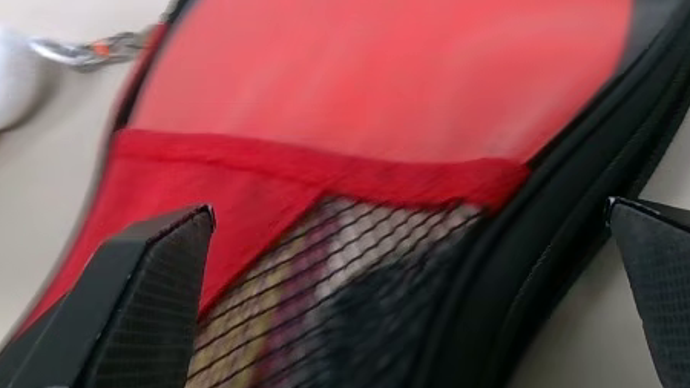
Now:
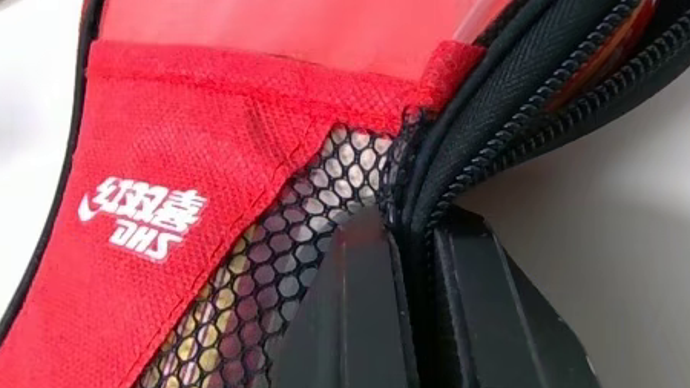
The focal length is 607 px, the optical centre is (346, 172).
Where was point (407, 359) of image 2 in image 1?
on the gripper
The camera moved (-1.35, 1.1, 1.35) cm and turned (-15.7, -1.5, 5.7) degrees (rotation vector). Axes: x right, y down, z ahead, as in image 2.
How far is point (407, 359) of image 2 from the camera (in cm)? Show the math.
Match in image 1: it moves with the camera, so can't triangulate
Estimated depth ≈ 6.3 cm
